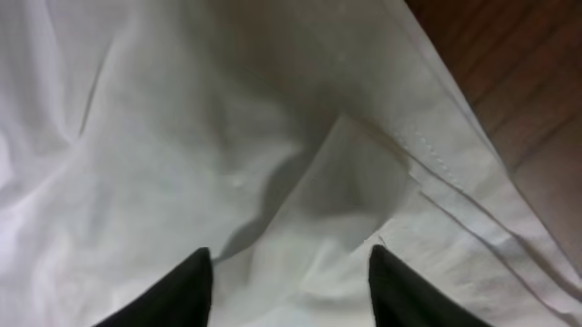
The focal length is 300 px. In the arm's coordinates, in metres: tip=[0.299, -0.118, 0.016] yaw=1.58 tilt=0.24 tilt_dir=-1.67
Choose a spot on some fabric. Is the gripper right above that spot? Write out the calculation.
Fabric: at (249, 128)
Going straight down, the gripper lands at: (304, 223)
Error right in the picture ≈ -0.021 m
Error up in the picture ≈ 0.038 m
Picture right, in the arm's axes = (cos(yaw), sin(yaw)) = (cos(1.58), sin(1.58)) = (-0.009, 1.000)
Picture up, in the arm's axes = (-sin(yaw), cos(yaw)) = (-1.000, -0.009)
Move = error right × picture right + error up × picture up = -0.021 × (-0.009, 1.000) + 0.038 × (-1.000, -0.009) = (-0.038, -0.021) m
Target = tip + move = (0.299, -0.118) + (-0.038, -0.021) = (0.261, -0.139) m
Length of the move = √((-0.038)² + (-0.021)²) = 0.043 m
Lined up (within 0.02 m)? 0.043 ≥ 0.02, so no
